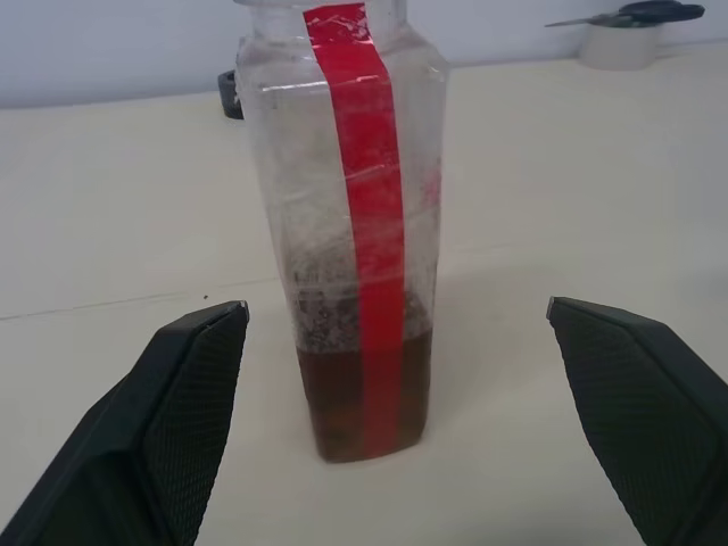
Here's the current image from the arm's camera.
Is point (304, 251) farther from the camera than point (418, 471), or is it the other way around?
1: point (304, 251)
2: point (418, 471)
2
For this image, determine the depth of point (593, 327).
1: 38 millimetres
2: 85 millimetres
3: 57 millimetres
2
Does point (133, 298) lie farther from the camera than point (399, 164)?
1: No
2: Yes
2
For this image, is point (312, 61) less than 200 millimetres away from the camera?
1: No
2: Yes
2
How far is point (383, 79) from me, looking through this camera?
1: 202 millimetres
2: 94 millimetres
2
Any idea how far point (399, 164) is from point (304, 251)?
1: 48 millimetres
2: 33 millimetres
2
